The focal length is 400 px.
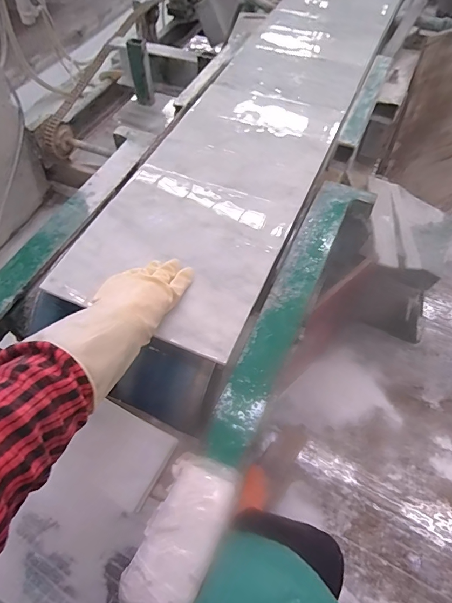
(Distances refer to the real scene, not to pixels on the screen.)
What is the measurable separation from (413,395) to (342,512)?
42.1 centimetres

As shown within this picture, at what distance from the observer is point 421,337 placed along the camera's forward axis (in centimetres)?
136.9

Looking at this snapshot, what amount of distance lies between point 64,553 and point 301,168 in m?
1.10

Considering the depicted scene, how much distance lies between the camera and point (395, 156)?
1228 mm

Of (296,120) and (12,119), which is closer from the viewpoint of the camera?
(296,120)

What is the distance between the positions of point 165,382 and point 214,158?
0.43 m

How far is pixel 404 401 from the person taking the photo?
125.1 centimetres

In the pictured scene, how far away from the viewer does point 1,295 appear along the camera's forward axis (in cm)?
61.2

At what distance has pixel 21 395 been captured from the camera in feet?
0.93

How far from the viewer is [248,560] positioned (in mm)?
457

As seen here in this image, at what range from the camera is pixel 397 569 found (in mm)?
1013

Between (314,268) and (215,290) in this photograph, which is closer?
(215,290)

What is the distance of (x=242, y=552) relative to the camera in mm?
464

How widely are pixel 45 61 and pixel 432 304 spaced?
2.39 m

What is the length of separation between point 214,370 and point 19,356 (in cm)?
29.9

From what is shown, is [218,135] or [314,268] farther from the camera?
[218,135]

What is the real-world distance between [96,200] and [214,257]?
28.2 cm

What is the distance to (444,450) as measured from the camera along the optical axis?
3.841 ft

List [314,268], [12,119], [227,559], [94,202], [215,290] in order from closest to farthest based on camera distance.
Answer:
[227,559], [215,290], [314,268], [94,202], [12,119]

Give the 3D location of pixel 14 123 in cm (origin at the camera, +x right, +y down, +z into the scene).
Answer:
(-76.0, -63.9, 139.5)

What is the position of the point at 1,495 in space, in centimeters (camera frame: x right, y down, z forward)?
(-13.9, 12.0, 23.9)

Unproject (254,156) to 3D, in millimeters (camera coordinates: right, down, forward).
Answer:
(53, -273, 753)

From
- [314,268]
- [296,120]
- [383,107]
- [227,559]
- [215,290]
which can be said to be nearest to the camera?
[227,559]
